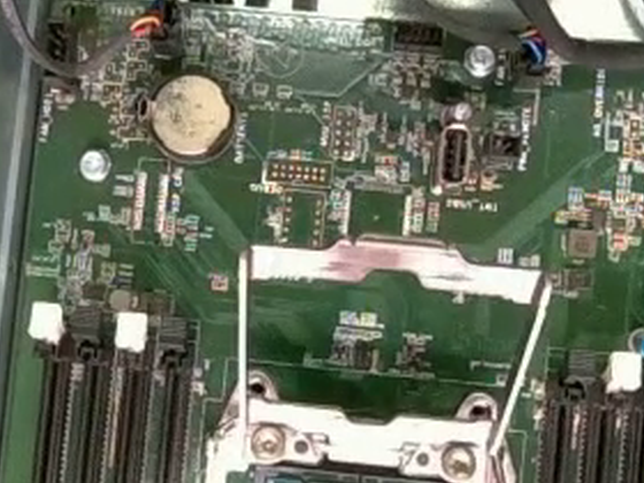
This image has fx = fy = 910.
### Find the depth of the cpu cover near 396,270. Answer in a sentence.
The camera sees the cpu cover near 396,270 at a depth of 223mm.

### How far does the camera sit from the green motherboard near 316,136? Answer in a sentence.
By my estimate, the green motherboard near 316,136 is 231mm from the camera.

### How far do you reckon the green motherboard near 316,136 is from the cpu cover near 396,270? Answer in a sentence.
The green motherboard near 316,136 and the cpu cover near 396,270 are 40mm apart.

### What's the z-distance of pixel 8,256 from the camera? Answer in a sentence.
From where the picture was taken, pixel 8,256 is about 224mm away.

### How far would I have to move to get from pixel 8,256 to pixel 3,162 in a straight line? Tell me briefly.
Straight-line distance, pixel 8,256 to pixel 3,162: 23mm.

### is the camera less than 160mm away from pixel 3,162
no

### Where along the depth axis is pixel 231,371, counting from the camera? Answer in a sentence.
Pixel 231,371 sits 227mm from the camera.

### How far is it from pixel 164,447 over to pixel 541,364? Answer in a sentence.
distance from pixel 164,447 to pixel 541,364 is roughly 96mm

